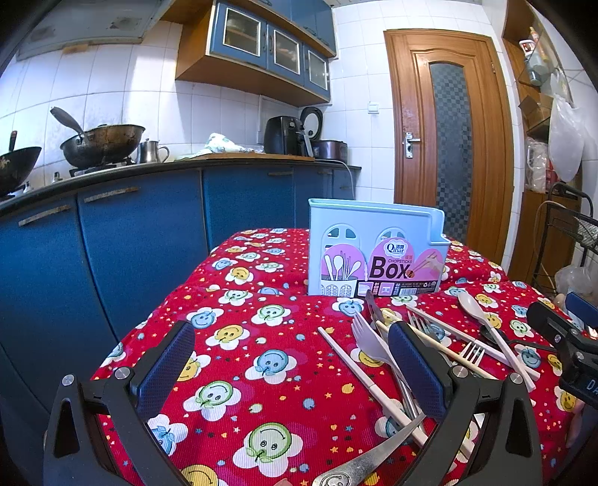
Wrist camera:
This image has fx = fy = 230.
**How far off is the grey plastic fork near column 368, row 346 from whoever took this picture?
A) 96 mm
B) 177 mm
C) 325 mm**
B

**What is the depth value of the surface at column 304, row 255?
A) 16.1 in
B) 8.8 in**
A

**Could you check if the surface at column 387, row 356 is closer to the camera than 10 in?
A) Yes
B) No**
A

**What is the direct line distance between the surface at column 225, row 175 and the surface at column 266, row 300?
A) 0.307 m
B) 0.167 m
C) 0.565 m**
C

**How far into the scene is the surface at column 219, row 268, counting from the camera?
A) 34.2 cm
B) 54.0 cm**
A

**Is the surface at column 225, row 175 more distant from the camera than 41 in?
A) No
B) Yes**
A

